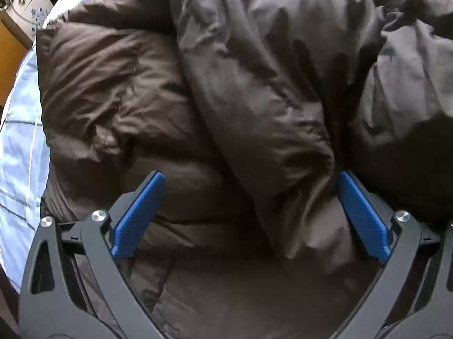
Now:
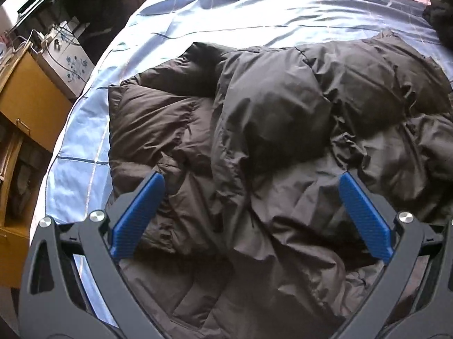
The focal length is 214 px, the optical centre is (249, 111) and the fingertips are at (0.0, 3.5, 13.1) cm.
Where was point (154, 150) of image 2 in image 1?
[88, 121]
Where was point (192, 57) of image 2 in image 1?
out of view
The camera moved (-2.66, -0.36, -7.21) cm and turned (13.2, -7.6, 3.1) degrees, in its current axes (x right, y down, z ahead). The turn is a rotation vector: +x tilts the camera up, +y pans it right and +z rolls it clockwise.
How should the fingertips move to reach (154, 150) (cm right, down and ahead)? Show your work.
In image 1: (88, 121)
Lens distortion: too large to triangulate
Depth ~ 22.5 cm
Right of the camera ~ -10.9 cm
Down from the camera ~ 4.4 cm
From the fingertips = (right, down, depth) - fingertips = (-10.9, 4.4, 22.5) - (0.0, 3.5, 13.1) = (-10.9, 0.9, 9.4) cm
Between the fingers? no
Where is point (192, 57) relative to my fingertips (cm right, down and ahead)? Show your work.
In image 1: out of view, so can't triangulate
Depth ~ 27.7 cm
Right of the camera ~ -7.8 cm
Down from the camera ~ -7.4 cm
From the fingertips = (right, down, depth) - fingertips = (-7.8, -7.4, 27.7) - (0.0, 3.5, 13.1) = (-7.8, -10.9, 14.6) cm
Between the fingers? no
